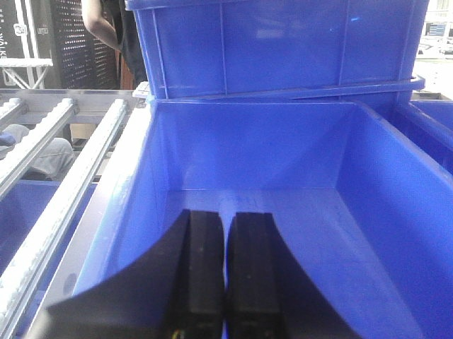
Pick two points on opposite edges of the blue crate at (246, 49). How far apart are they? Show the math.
Actual size ≈ 43.9 cm
Edge pixels: (142, 49), (417, 49)
Size in pixels = 417 - 142 = 275 px
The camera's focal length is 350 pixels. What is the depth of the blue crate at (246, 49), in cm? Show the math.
Depth = focal length * actual size / size in pixels = 350 * 43.9 / 275 = 55.9 cm
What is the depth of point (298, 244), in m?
0.515
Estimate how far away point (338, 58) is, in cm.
57.1
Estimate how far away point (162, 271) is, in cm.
8.0
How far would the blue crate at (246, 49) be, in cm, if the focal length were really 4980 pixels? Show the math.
Depth = focal length * actual size / size in pixels = 4980 * 43.9 / 275 = 795.0 cm
